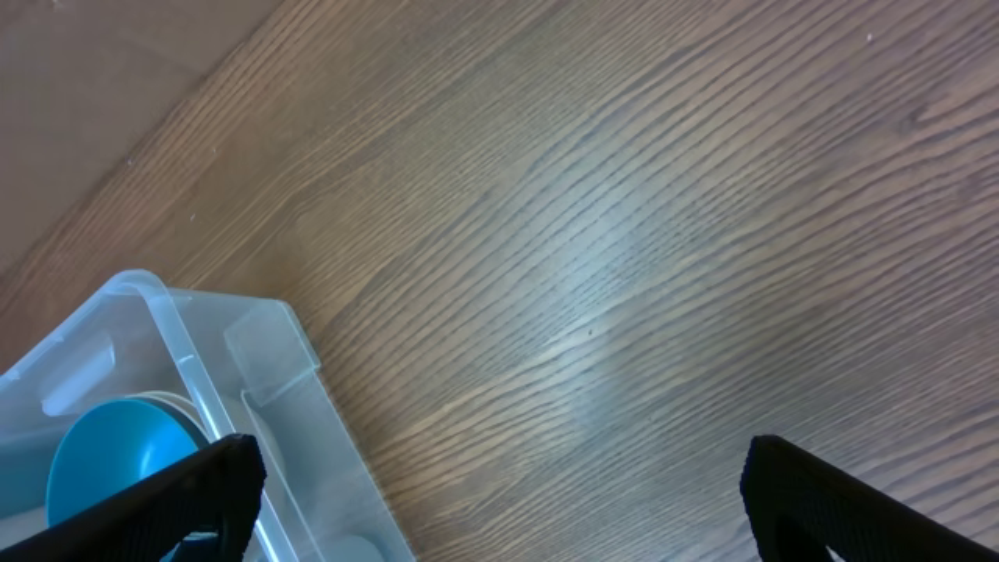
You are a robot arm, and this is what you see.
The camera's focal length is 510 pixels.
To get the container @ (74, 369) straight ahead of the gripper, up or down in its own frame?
Move down.
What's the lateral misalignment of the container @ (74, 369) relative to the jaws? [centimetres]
About 31.2 centimetres left, I think.
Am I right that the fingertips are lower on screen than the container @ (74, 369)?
Yes.
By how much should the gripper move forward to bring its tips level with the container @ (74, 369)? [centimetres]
Estimated 23.4 centimetres.
